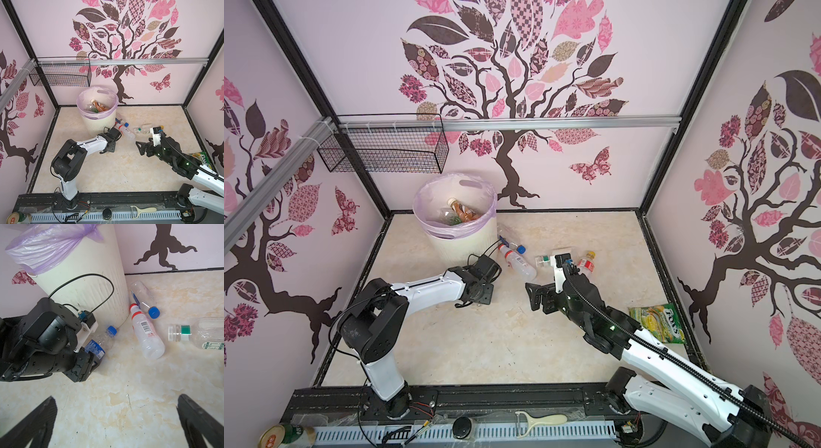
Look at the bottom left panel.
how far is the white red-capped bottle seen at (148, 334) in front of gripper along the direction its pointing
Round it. 8 in from the fingertips.
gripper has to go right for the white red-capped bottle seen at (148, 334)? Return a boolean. True
